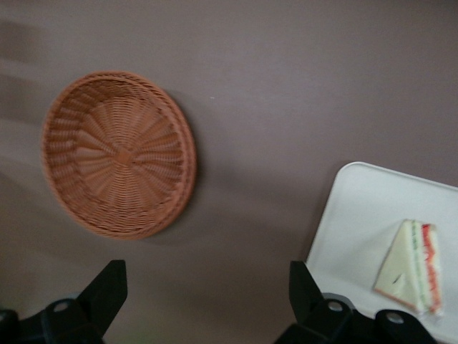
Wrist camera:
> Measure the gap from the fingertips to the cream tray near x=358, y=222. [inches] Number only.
15.6
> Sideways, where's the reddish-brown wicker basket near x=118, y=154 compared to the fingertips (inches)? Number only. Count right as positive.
-7.7
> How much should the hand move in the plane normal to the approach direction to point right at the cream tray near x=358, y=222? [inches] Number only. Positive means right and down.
[9.3, 3.2]
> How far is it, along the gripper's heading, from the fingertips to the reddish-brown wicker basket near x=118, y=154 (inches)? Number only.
14.4
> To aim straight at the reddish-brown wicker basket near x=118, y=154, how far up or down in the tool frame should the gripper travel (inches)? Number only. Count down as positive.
-1.3
